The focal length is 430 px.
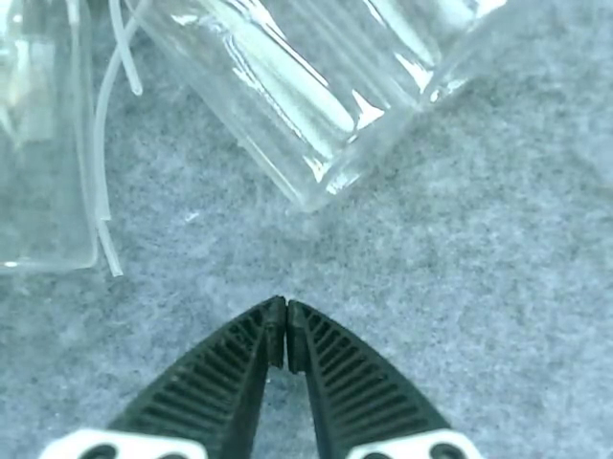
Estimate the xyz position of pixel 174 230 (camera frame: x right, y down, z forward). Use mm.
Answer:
(-47, 0, 142)

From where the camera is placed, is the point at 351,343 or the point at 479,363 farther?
the point at 479,363

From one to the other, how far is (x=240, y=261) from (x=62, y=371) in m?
0.067

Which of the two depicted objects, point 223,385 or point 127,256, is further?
point 127,256

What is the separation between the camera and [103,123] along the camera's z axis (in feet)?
0.492

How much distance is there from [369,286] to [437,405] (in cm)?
4.0

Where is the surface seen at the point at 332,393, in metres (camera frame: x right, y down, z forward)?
(0.003, 0.034, 0.090)

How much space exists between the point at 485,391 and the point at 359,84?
0.340 ft

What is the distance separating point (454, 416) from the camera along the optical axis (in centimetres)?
12.7

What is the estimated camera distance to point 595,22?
140mm

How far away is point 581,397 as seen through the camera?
125 millimetres

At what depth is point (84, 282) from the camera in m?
0.142

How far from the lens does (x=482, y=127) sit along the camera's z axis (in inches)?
5.46

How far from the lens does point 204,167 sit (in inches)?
5.70

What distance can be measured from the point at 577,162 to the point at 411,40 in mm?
66

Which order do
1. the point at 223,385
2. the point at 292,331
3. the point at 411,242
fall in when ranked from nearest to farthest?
the point at 223,385 < the point at 292,331 < the point at 411,242

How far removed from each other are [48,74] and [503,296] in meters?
0.171

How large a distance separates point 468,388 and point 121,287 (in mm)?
113

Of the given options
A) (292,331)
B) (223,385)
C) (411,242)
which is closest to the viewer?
(223,385)

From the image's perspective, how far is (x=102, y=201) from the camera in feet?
0.479

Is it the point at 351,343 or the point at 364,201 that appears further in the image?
the point at 364,201

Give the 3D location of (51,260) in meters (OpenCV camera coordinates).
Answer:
(-0.088, 0.010, 0.143)

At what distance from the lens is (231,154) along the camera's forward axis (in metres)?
0.145
